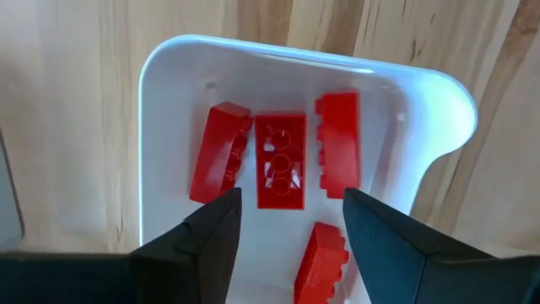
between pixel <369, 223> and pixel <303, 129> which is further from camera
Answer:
Pixel <303, 129>.
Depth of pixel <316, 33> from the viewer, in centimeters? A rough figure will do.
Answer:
18 cm.
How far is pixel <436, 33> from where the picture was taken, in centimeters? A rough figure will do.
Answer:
17 cm.
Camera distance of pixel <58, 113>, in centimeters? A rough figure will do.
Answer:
21 cm.
